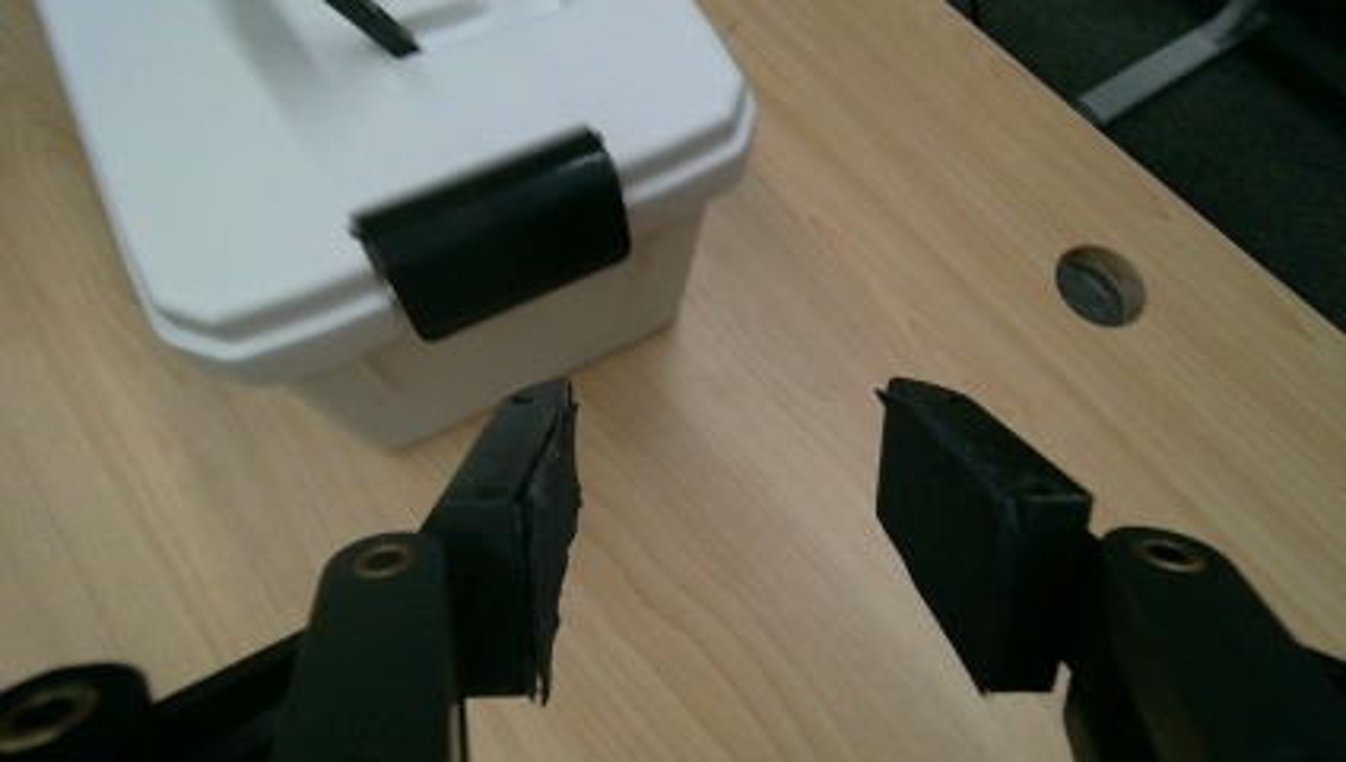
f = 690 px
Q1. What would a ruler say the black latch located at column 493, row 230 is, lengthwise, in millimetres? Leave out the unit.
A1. 66

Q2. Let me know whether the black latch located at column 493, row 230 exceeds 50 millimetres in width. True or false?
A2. false

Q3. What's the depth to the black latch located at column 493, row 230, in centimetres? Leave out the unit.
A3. 18.3

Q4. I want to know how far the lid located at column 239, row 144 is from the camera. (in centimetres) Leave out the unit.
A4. 18.4

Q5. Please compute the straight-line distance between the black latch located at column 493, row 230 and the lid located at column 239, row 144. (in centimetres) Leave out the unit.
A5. 7.3

